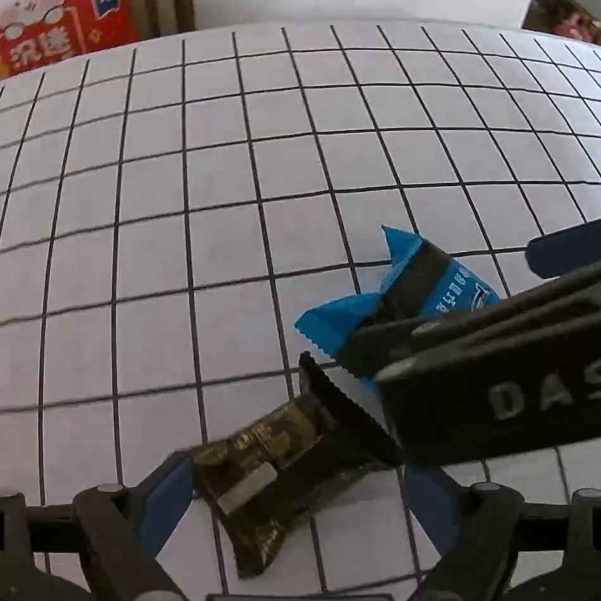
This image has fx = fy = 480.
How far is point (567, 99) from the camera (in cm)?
28.8
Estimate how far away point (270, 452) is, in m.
0.160
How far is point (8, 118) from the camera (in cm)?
26.6
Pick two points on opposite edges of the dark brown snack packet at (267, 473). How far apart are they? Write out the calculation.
Actual span ≈ 6.5 cm
Edges: (216, 514), (356, 404)
Span in the image = √((356 - 216)² + (514 - 404)²) = 178 px
